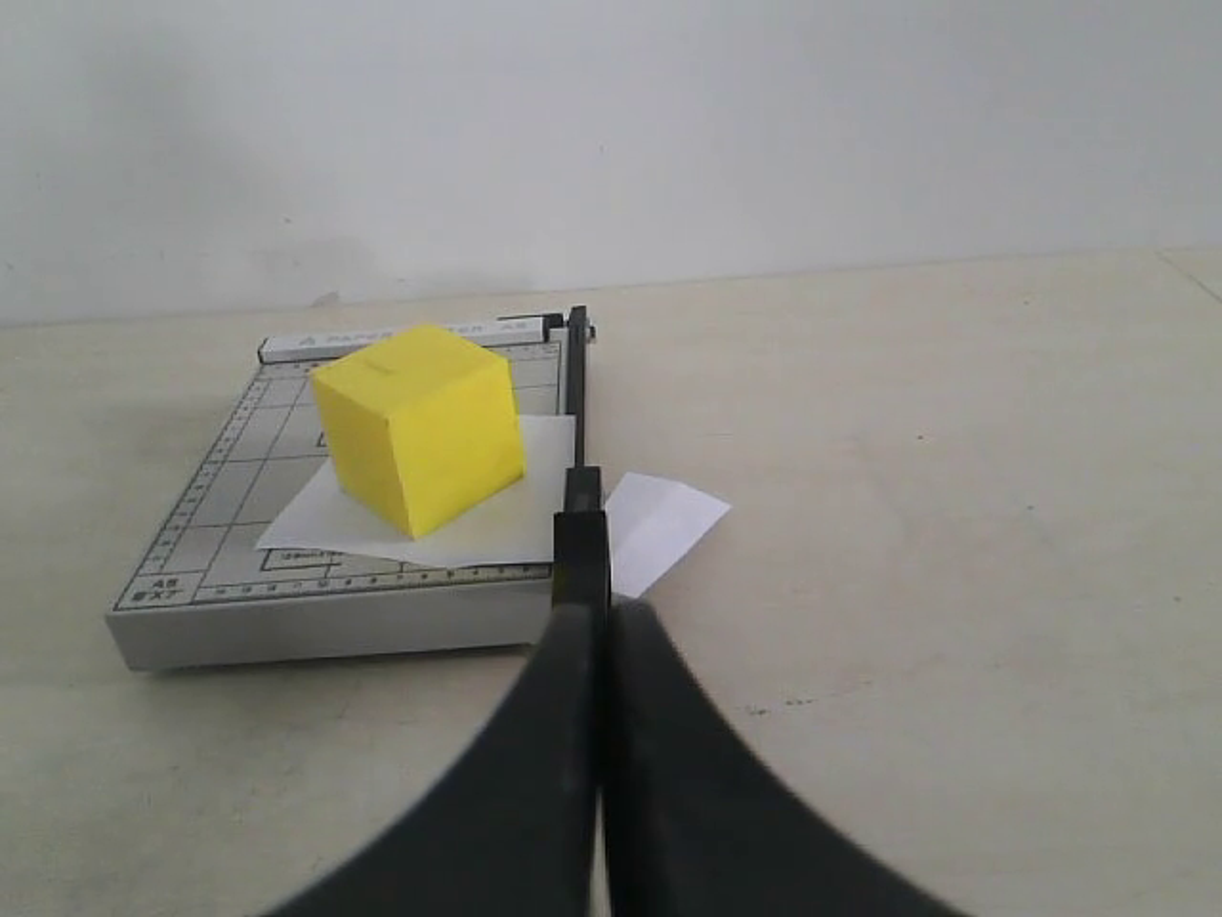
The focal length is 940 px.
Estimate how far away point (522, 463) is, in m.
0.429
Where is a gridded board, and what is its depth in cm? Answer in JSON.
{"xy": [201, 562], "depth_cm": 39.8}
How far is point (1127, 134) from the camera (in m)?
0.634
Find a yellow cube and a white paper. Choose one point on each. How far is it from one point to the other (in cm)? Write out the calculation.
Yellow cube: pixel (417, 411), depth ≈ 37.9 cm
White paper: pixel (659, 516), depth ≈ 42.8 cm
Difference across the image ≈ 11.1 cm
Depth difference = 42.8 − 37.9 = 4.9 cm
Distance = √(difference across the image² + depth difference²) = √(11.1² + 4.9²) = 12.1 cm
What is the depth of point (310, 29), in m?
0.604
